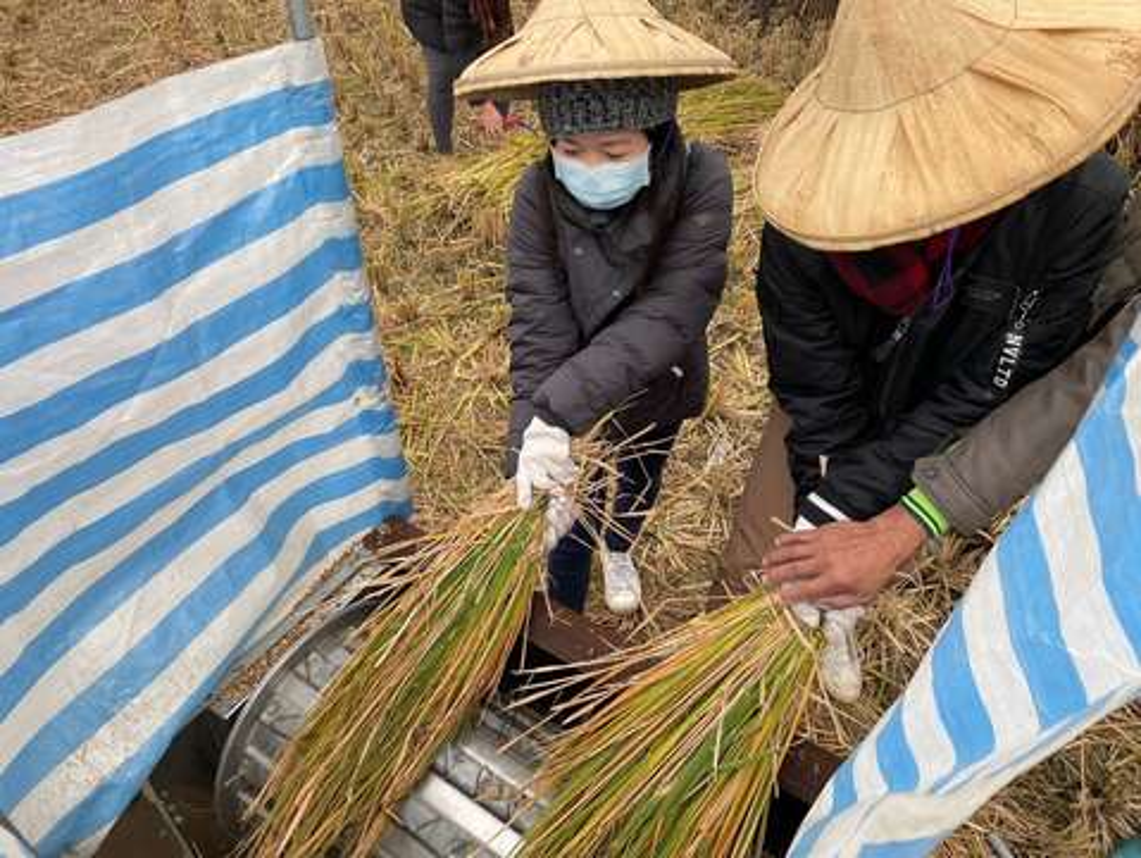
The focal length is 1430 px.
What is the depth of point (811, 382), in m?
2.287
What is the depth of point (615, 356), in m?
2.440
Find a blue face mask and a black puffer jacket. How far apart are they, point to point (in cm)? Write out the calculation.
Blue face mask: at (603, 179), depth: about 236.7 cm
Black puffer jacket: at (930, 356), depth: about 220.2 cm
Gap in the image plane: about 58.3 cm
Depth gap = 236.7 - 220.2 = 16.5 cm
Distance = sqrt(gap in the image plane^2 + depth gap^2) = sqrt(58.3^2 + 16.5^2) = 60.6 cm
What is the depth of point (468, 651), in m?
2.207
